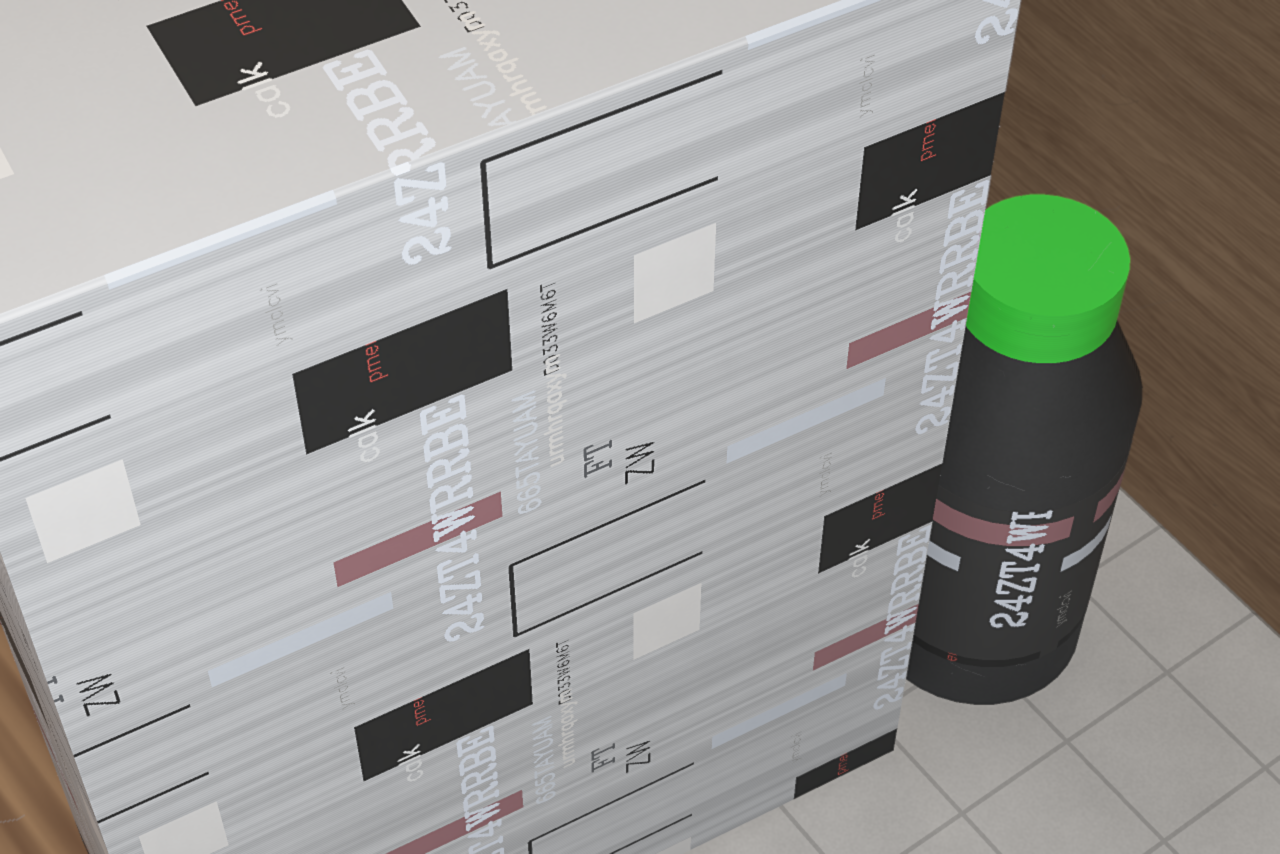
Estimate depth: the bottle @ (1028,454). In centimetres, please. 43.8 centimetres
Is it the surface at (596,126) or the surface at (655,796) that's farther from the camera? The surface at (655,796)
Estimate depth: the surface at (270,846). In centimetres, please. 39.7 centimetres
I need the actual distance from the surface at (655,796) to the bottle @ (1028,454), not the on-screen one. In centimetres, please. 9.7 centimetres
Has the surface at (178,387) got more than 15 centimetres of space between it and the camera? Yep
